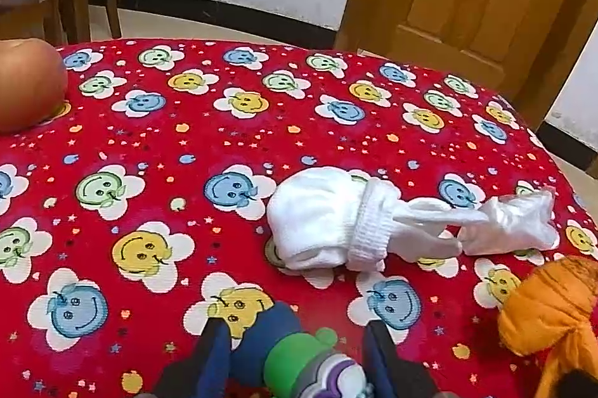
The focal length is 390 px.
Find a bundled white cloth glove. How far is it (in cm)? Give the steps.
Position in the image: (328, 217)
Edges: (267, 218), (477, 220)
Apparent size = sqrt((477 - 267)^2 + (220 - 218)^2) = 210 px
True size ≈ 9.3 cm
Distance = focal length * true size / apparent size = 390 * 9.3 / 210 = 17.3 cm
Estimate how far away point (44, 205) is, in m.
0.177
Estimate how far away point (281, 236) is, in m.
0.161
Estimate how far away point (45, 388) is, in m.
0.121
